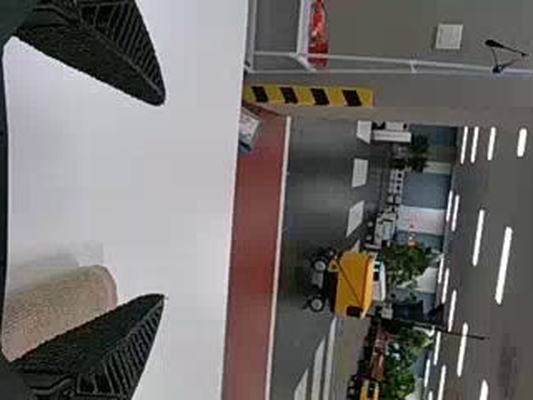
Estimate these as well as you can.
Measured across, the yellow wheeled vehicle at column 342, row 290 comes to 0.69 metres.
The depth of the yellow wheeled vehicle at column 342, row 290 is 4.33 metres.
